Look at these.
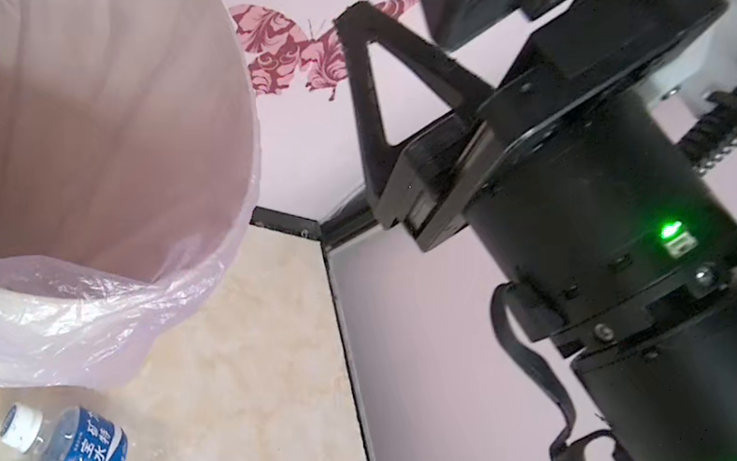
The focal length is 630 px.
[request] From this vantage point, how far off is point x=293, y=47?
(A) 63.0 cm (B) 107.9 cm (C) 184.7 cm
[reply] (A)
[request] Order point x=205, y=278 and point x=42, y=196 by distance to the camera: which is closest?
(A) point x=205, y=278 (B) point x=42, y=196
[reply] (A)
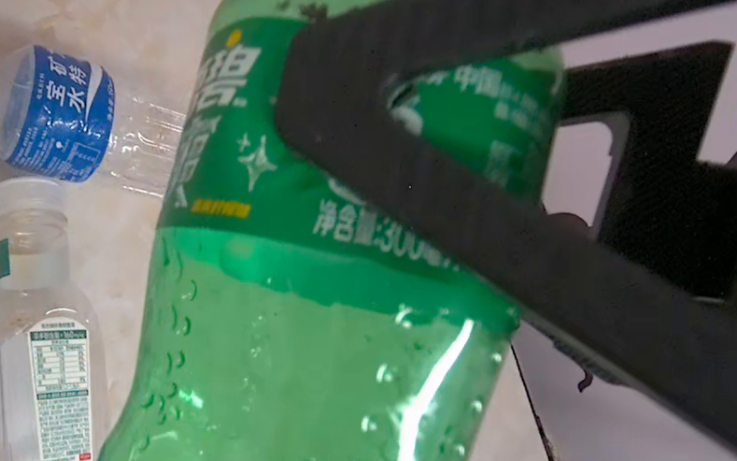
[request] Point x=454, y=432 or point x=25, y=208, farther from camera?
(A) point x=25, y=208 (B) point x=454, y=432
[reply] (A)
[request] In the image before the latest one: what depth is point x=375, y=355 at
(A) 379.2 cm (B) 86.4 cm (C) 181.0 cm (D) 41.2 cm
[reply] (B)
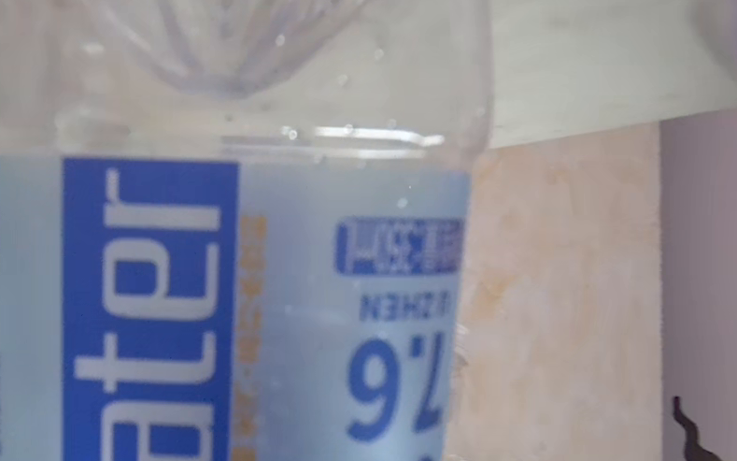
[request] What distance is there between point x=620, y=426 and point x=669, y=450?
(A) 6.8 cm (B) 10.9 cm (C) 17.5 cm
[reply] (C)
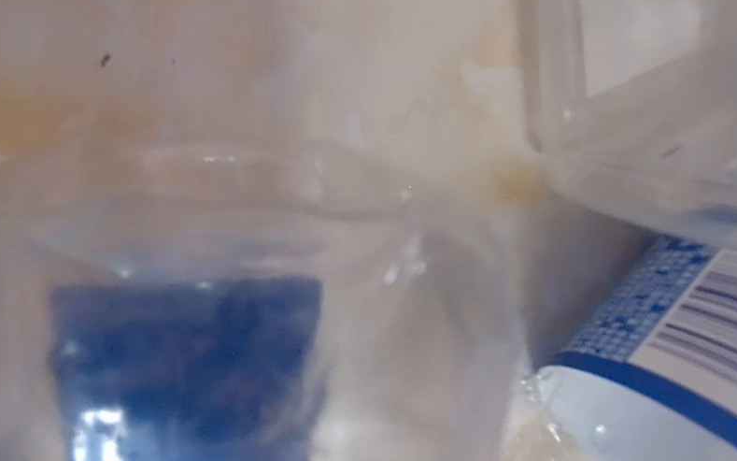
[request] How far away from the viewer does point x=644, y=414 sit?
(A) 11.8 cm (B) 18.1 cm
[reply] (A)
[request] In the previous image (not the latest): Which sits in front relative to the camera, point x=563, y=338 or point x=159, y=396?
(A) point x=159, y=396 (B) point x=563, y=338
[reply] (A)
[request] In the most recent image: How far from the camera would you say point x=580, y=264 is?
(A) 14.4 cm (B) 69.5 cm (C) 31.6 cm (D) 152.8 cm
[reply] (A)
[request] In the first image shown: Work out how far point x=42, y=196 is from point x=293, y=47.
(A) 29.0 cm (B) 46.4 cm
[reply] (A)
